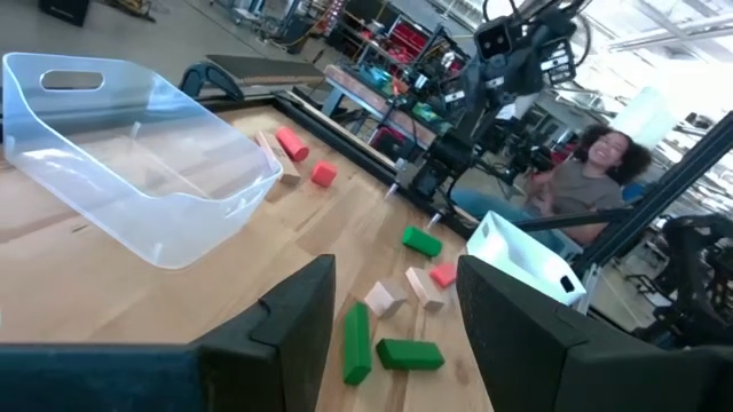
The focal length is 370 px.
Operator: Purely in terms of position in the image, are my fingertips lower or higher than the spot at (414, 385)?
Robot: higher
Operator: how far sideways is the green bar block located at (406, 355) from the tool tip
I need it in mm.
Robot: right: 25
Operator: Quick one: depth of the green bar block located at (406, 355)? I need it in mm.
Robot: 360
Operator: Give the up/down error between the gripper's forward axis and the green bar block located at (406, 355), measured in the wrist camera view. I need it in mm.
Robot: down: 201
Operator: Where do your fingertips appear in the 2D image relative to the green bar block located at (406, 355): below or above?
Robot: above
